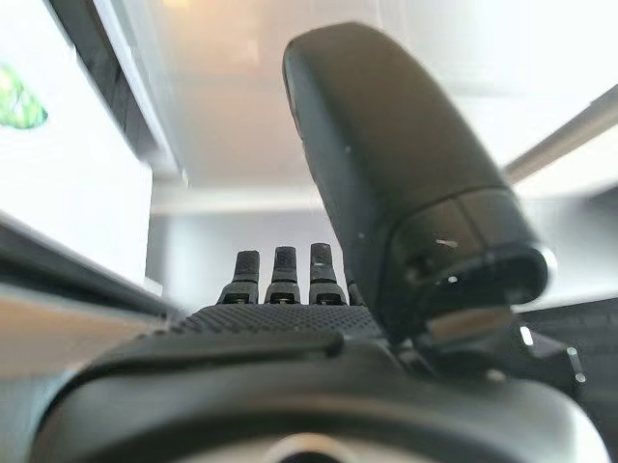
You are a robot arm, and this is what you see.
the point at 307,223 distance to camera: 920 millimeters.
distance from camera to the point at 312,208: 940 millimeters.
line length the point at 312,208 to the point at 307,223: 53 millimeters.
